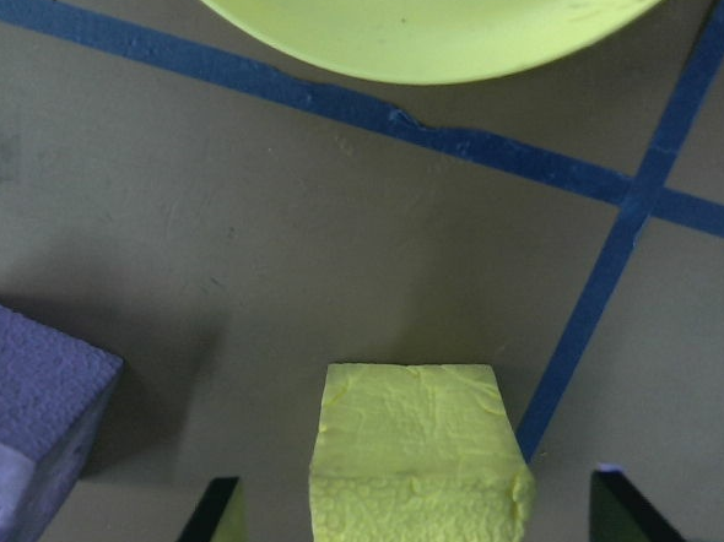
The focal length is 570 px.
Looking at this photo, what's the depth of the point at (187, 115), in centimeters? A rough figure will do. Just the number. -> 17
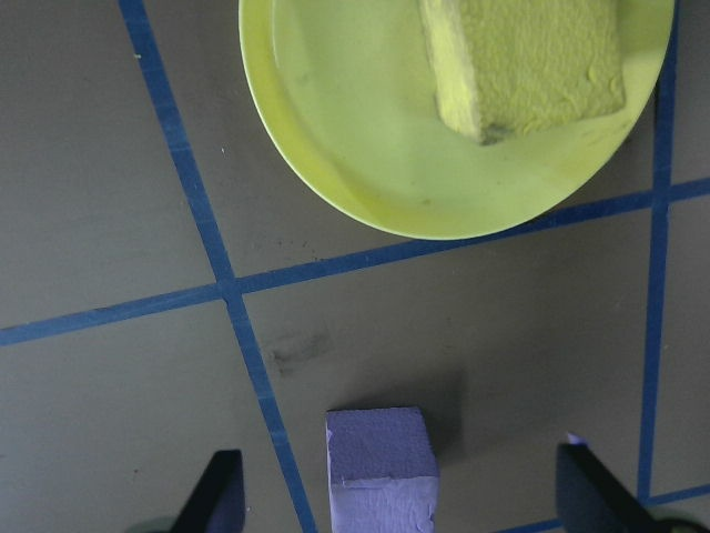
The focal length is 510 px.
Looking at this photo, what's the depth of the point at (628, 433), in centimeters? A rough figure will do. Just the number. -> 34
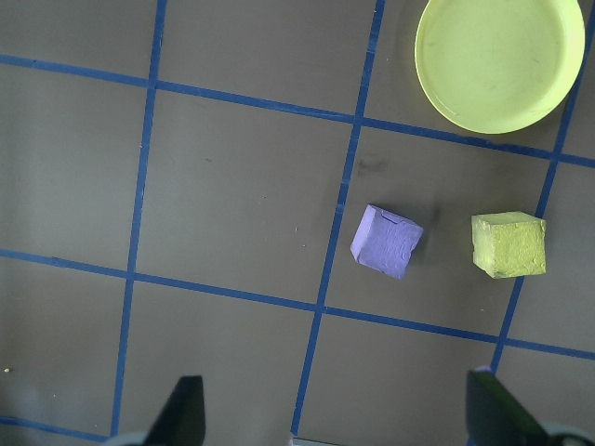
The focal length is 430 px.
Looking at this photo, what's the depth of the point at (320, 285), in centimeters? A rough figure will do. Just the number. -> 55
